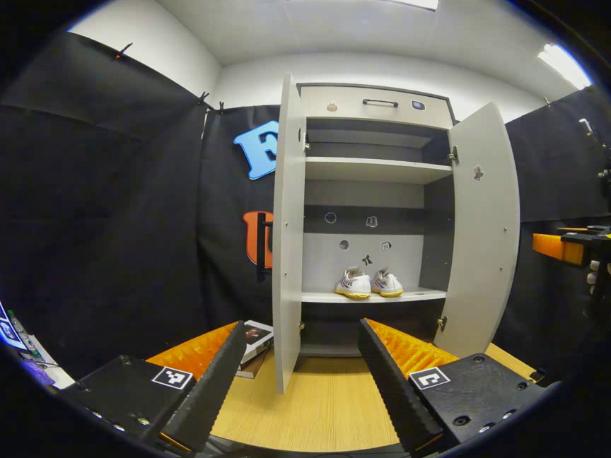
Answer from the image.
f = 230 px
- the shoe cabinet seen at 375,103 z distance from camera: 551 millimeters
- the surface at 404,259 z distance from camera: 794 millimeters
- the surface at 345,71 z distance from camera: 1288 millimeters
- the surface at 362,328 z distance from camera: 142 millimeters
- the surface at 242,316 z distance from camera: 1014 millimeters
- the surface at 315,299 z distance from camera: 583 millimeters
